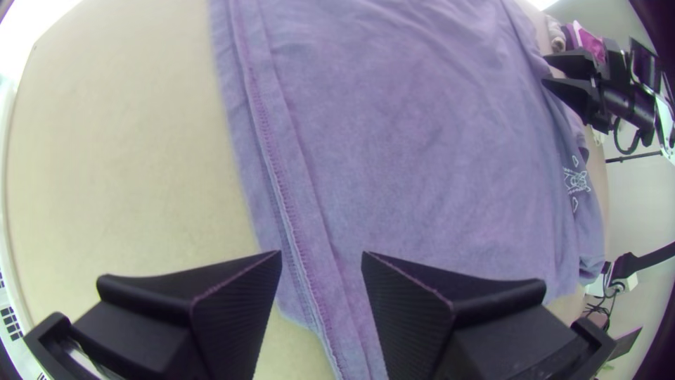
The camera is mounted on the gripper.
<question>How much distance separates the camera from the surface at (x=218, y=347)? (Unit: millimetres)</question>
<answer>49</answer>
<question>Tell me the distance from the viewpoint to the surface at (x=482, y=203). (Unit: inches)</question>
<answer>6.9</answer>
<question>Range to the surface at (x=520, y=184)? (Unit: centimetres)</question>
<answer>18.6</answer>
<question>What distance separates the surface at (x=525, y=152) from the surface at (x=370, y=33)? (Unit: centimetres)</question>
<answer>20.2</answer>
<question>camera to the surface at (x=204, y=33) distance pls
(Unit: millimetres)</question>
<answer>141</answer>
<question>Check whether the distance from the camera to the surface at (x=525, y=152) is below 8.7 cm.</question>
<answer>no</answer>
